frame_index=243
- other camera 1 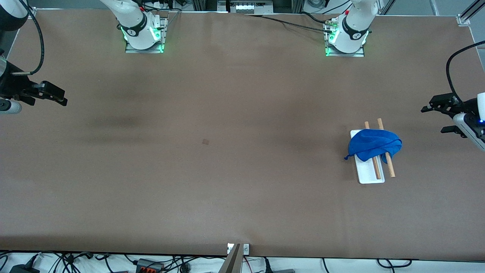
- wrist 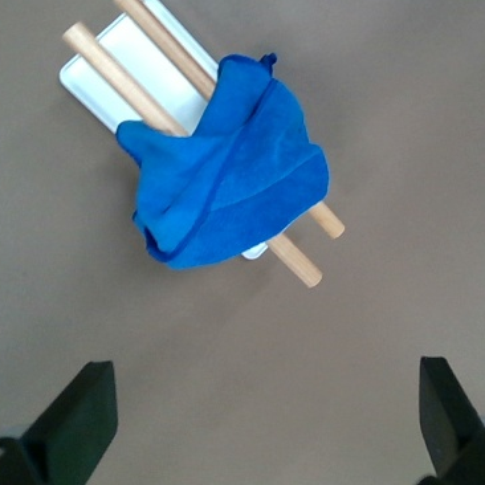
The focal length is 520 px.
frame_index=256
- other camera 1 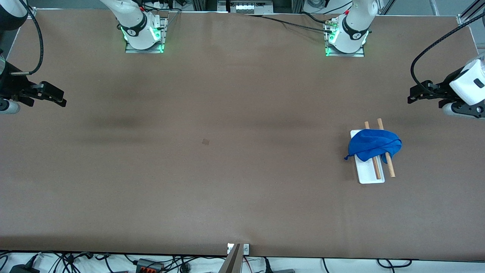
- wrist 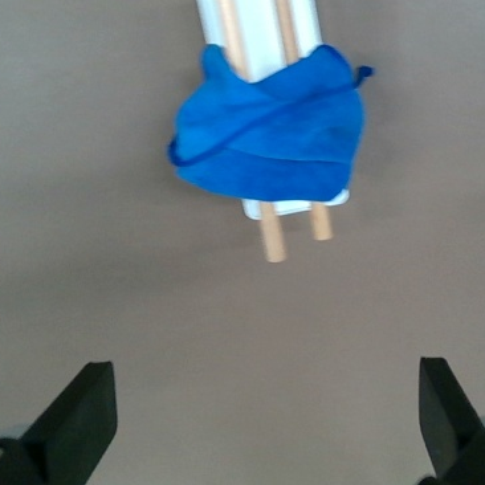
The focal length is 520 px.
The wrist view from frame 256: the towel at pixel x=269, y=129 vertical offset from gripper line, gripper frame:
up 0.076 m
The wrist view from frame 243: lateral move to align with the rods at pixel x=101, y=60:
left 0.113 m
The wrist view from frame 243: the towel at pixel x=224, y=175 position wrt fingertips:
left 0.039 m / up 0.047 m / forward 0.167 m
